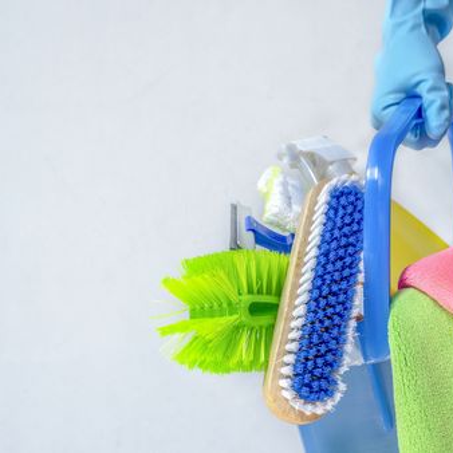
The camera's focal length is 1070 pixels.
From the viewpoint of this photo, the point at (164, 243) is 130.8 centimeters away.
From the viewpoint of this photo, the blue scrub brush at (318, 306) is 88.1 centimeters away.
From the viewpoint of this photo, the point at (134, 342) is 128.4 centimeters away.
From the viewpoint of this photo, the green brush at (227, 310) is 88.8 centimeters away.
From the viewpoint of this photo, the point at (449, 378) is 84.7 centimeters away.
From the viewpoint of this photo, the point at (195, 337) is 89.6 centimeters away.
